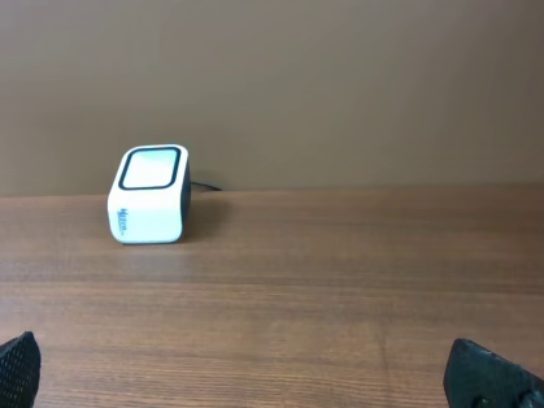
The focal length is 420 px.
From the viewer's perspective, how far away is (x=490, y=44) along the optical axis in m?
0.541

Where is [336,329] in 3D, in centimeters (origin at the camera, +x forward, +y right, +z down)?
(36.3, 5.5, 10.7)

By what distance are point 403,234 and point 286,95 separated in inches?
9.42

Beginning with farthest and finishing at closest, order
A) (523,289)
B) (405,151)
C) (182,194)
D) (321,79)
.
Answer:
1. (405,151)
2. (321,79)
3. (182,194)
4. (523,289)

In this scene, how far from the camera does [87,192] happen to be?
0.657m

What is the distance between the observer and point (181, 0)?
52.9cm

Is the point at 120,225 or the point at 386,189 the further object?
the point at 386,189

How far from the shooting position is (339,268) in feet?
1.461

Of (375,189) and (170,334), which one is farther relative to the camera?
(375,189)

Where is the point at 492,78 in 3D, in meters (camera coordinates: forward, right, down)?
(0.559, 0.283, -0.161)

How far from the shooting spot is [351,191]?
2.012ft

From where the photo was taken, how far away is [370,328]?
0.363 metres

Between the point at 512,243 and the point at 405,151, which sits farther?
the point at 405,151

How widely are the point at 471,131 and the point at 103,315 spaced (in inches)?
20.41

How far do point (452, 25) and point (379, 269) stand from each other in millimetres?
322

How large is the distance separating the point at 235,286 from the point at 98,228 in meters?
0.237

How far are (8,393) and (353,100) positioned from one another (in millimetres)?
553

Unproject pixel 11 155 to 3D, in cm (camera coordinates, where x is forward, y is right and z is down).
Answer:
(63.3, -41.1, -7.7)

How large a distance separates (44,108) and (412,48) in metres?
0.519

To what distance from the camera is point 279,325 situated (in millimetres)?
370

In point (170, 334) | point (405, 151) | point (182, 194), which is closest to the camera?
point (170, 334)

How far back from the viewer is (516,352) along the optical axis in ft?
1.099

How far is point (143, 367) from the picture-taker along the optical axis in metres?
0.330
